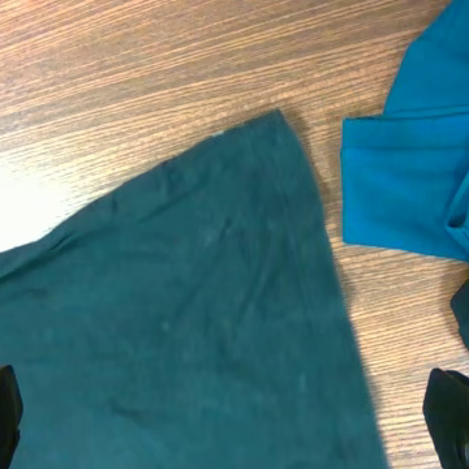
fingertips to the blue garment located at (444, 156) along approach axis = 6.9 in.
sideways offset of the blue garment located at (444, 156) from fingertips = 5.0 in right.
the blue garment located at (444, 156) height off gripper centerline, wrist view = 0.3 in up.
